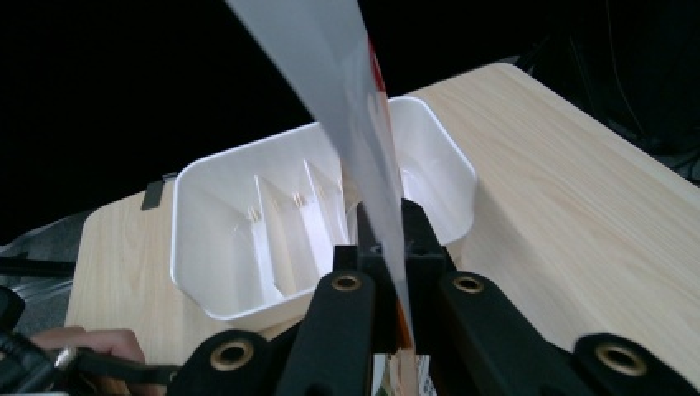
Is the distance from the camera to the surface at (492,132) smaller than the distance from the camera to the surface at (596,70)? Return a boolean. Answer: true
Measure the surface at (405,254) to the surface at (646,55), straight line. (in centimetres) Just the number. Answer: 134.0
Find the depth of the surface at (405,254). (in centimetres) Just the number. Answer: 7.7
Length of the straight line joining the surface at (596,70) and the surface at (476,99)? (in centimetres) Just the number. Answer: 98.9
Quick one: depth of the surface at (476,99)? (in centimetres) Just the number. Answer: 46.7
